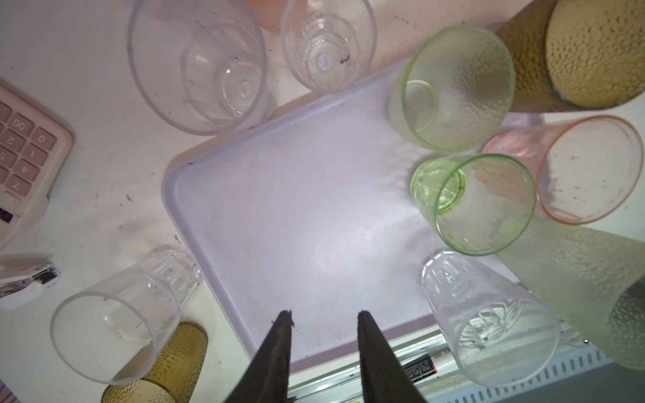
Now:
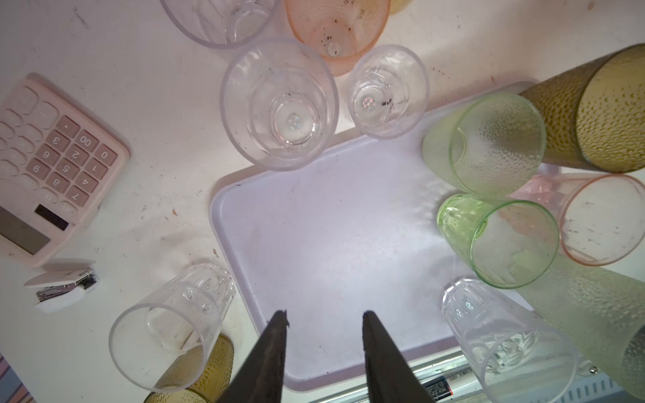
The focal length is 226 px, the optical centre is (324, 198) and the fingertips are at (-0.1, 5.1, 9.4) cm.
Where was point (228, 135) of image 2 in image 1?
[147, 101]
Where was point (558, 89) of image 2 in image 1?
[527, 16]
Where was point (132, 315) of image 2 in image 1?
[77, 305]
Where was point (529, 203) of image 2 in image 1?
[500, 157]
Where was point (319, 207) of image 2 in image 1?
[281, 182]
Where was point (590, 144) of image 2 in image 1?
[571, 85]
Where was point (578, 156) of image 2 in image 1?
[551, 93]
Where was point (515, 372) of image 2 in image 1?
[498, 348]
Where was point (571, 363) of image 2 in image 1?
[557, 335]
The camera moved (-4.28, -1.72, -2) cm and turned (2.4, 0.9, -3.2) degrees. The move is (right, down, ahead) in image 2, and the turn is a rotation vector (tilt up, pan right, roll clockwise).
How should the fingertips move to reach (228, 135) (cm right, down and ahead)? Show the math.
Match in image 1: (147, 101)
Lens distortion: small
With the camera's turn undone = (147, 101) rotated by (-2.4, -0.9, 3.2) degrees = (150, 101)
Parallax in x = 150 - 228 = -78 px
Pixels from centre = 150 - 324 = -174 px
Depth = (focal length * move right - pixels from centre * move ahead) / parallax = (226 * (-4.28) - (-174) * (-2)) / (-78) = (-967.28 - 348) / (-78) = -1315.28 / (-78) = 16.9 cm
Right of the camera ≈ -7.2 cm
Down from the camera ≈ -4.4 cm
From the fingertips = (right, down, depth) - fingertips = (-7.2, -4.4, 16.9) - (-0.1, 5.1, 9.4) = (-7.1, -9.5, 7.5) cm
Between the fingers? no
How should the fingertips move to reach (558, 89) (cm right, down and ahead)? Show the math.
Match in image 1: (527, 16)
Lens distortion: small
With the camera's turn undone = (527, 16) rotated by (-2.4, -0.9, 3.2) degrees = (524, 44)
Parallax in y = 44 - 89 = -45 px
Pixels from centre = 44 - 198 = -154 px
Depth = (focal length * move down - pixels from centre * move ahead) / parallax = (226 * (-1.72) - (-154) * (-2)) / (-45) = (-388.72 - 308) / (-45) = -696.72 / (-45) = 15.5 cm
Right of the camera ≈ 16.2 cm
Down from the camera ≈ -7.0 cm
From the fingertips = (right, down, depth) - fingertips = (16.2, -7.0, 15.5) - (-0.1, 5.1, 9.4) = (16.3, -12.1, 6.1) cm
Between the fingers? no
